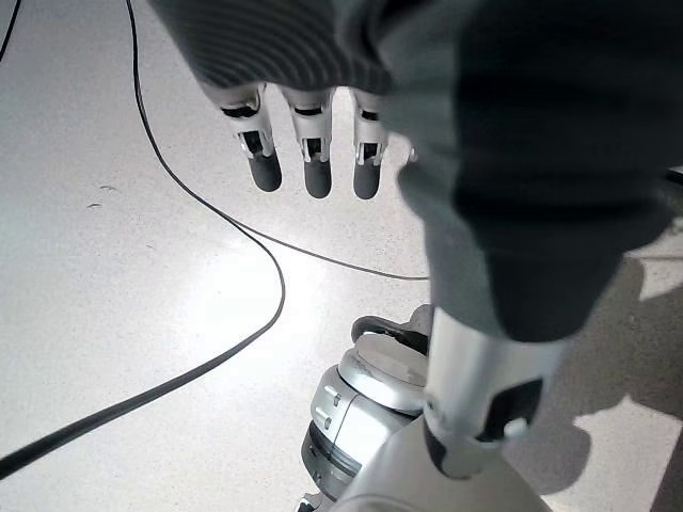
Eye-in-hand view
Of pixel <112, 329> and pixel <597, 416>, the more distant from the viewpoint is pixel <112, 329>.
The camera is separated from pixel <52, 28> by 693mm.
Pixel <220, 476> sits 617mm from the camera.
